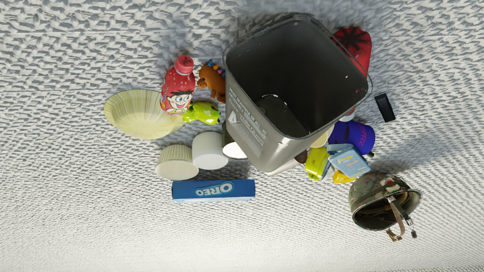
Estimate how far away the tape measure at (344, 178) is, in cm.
98.5
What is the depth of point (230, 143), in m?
0.813
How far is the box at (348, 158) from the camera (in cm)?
86.1
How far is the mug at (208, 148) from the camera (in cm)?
90.6
